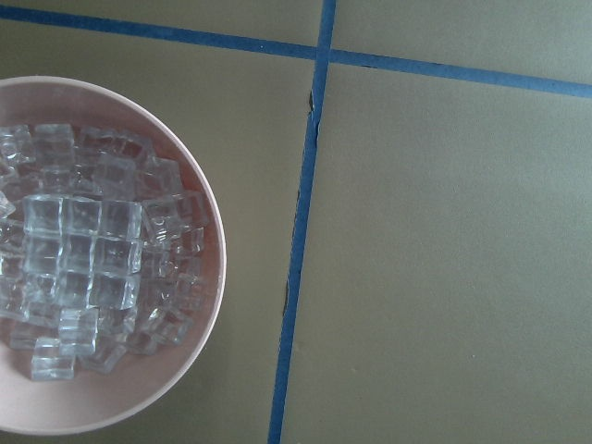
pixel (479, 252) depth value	34.2 cm
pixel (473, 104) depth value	33.5 cm
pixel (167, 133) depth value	23.6 cm
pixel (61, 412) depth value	26.1 cm
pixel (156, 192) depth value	28.3 cm
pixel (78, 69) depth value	32.5 cm
